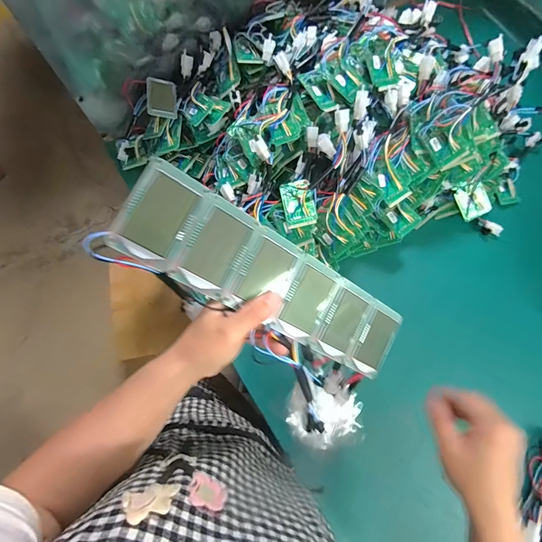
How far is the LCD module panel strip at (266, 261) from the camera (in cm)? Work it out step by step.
Edge pixels: (126, 198), (390, 347)
Physical size ≈ 27.5 cm
Apparent size = √((390 - 126)² + (347 - 198)²) = 303 px
Focal length ≈ 320 px
Depth = focal length × physical size / apparent size = 320 × 27.5 / 303 = 29.0 cm
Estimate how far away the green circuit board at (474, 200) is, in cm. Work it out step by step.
Edge pixels: (465, 186), (478, 218)
Physical size ≈ 6.3 cm
Apparent size = √((478 - 465)² + (218 - 186)²) = 35 px
Depth = focal length × physical size / apparent size = 320 × 6.3 / 35 = 57.6 cm
